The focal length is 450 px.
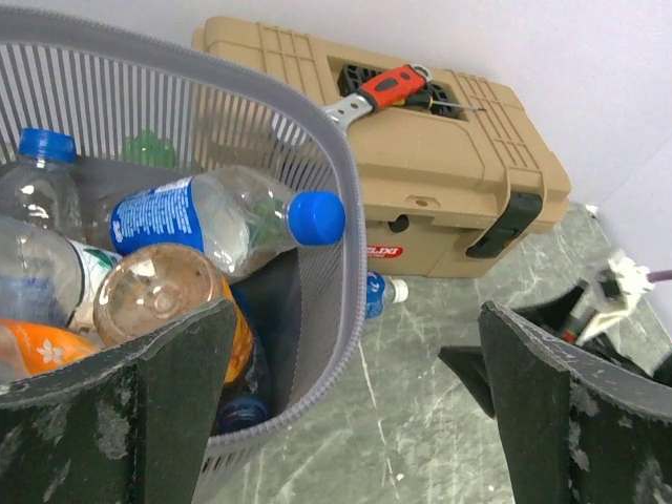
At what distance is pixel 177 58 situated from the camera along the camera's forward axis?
0.993ft

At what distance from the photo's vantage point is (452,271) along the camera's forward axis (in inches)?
25.48

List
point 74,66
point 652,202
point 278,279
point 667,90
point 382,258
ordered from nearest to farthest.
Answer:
point 74,66 < point 278,279 < point 382,258 < point 667,90 < point 652,202

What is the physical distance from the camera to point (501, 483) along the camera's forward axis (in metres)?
0.50

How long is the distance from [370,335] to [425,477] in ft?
0.57

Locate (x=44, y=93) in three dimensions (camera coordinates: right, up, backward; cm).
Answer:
(-18.5, 10.1, -30.4)

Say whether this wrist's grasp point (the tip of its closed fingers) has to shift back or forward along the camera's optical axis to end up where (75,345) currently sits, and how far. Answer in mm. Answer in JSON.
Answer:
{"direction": "forward", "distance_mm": 64}

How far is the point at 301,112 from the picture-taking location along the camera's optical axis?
311mm

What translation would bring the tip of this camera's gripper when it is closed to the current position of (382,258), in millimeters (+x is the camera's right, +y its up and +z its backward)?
(55, 9, -437)

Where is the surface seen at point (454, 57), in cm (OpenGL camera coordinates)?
(16.2, 26.6, -60.8)

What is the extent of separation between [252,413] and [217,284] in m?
0.11

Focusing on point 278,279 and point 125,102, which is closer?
point 125,102

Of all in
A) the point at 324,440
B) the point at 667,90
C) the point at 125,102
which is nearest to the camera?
the point at 125,102

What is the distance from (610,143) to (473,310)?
0.45 metres

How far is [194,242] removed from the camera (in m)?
0.30

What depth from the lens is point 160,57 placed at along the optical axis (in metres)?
0.30

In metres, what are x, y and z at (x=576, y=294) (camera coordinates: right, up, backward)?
(0.231, -0.041, -0.414)

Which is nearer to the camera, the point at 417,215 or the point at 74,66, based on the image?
the point at 74,66

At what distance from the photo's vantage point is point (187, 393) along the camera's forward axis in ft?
0.38

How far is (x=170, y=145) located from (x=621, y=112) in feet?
2.46

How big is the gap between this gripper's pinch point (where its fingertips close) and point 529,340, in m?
0.06

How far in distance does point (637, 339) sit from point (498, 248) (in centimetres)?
38.2

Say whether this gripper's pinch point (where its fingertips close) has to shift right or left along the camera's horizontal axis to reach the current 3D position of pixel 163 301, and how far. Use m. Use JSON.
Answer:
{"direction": "left", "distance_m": 0.090}

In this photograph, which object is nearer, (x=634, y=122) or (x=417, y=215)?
(x=417, y=215)

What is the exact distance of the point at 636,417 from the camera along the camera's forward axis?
58mm

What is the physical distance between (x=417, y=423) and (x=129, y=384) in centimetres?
47.7

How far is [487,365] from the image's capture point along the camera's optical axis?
13.6 cm
